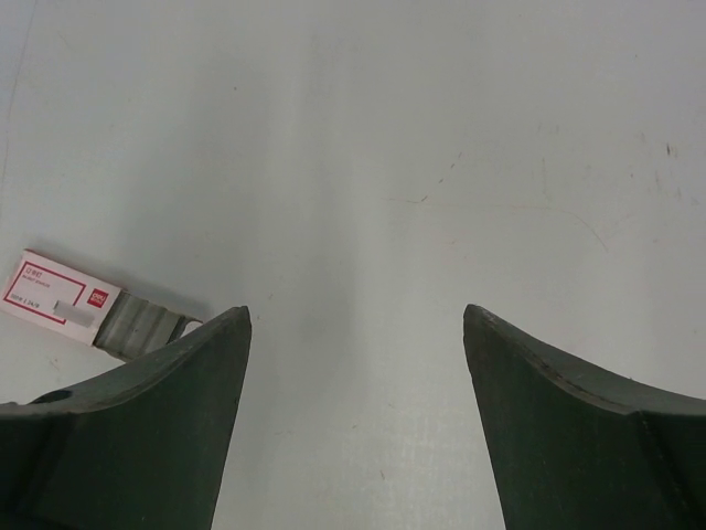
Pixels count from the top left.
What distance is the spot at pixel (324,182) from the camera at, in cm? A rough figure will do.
approximately 30 cm
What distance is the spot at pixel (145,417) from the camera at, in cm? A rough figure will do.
approximately 8 cm
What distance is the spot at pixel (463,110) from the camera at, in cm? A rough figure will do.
approximately 33 cm
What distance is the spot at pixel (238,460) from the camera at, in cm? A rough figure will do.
approximately 26 cm
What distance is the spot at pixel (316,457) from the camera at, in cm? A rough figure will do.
approximately 26 cm
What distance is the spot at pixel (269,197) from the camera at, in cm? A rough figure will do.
approximately 30 cm
